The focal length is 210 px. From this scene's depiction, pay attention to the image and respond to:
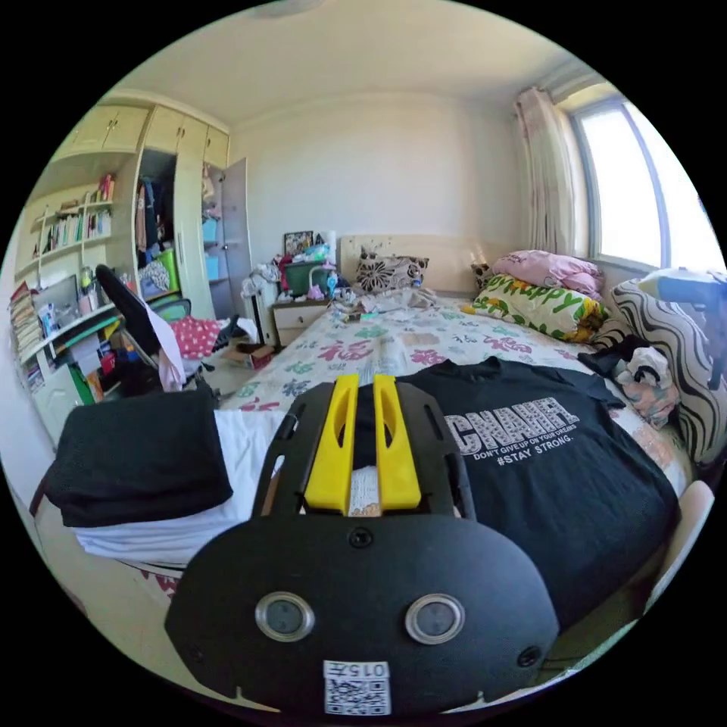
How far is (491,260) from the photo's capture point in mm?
2300

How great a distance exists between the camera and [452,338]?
45.02 inches

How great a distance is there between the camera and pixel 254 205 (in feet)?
7.443

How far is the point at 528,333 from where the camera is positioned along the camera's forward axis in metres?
1.248

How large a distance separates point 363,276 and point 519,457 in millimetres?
2306

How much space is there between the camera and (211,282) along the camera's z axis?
268.9cm

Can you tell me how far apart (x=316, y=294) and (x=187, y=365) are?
65.25 inches

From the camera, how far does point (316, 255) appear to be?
7.375 feet

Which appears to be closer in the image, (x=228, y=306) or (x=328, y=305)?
(x=328, y=305)

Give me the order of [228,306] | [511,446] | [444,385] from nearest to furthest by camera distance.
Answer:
1. [511,446]
2. [444,385]
3. [228,306]

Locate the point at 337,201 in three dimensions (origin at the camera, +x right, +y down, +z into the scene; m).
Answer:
(-0.407, -2.197, 2.246)

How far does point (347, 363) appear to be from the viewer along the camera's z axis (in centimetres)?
92.0

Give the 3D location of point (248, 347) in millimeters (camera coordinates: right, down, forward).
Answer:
(-1494, -277, 2403)

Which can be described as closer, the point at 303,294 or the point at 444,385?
the point at 444,385

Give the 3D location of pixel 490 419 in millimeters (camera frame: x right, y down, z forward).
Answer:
(344, 140, 535)

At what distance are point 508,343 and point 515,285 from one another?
994 mm

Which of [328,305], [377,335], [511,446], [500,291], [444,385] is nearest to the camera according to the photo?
[511,446]

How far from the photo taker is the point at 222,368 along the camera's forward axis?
233.1cm

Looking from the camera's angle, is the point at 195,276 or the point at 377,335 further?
the point at 195,276

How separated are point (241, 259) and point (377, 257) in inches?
82.60

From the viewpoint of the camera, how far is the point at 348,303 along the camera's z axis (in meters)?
2.048

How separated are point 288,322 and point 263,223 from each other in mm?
1661

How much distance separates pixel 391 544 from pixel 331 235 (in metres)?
2.971
